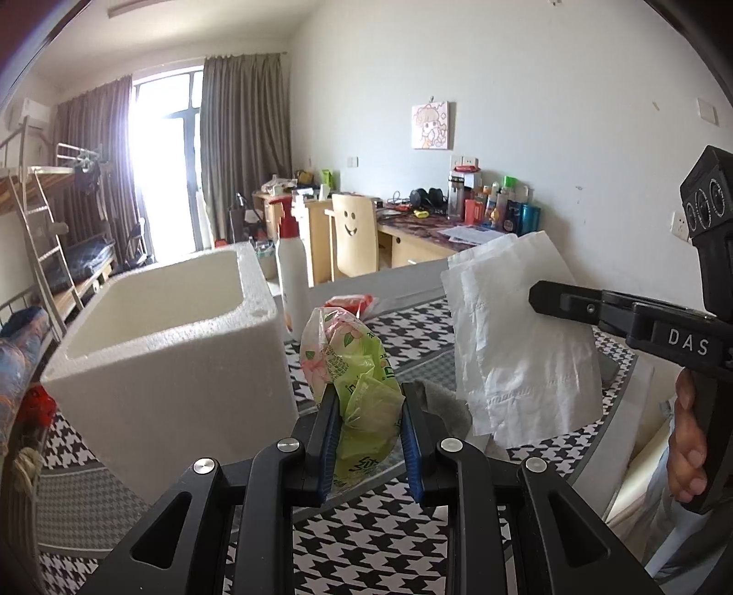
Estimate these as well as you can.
What distance separates the surface at column 497, row 161 from the camera (feet)? Just the number.

3.6

The surface at column 217, row 209 is how far from the surface at column 422, row 150 (feet)? Just the number.

8.9

From this vantage point, how far off is the surface at column 240, row 470 (feet)? Just the number.

0.2

checking depth order, the surface at column 217, row 209 or the surface at column 425, row 199 nearer the camera?

surface at column 425, row 199

I need to know: is the surface at column 422, row 150 nearer the camera than the surface at column 502, row 182 is?

Nope

From where this photo was taken, how far away is the surface at column 298, row 100 (feet)? Just the number.

8.5

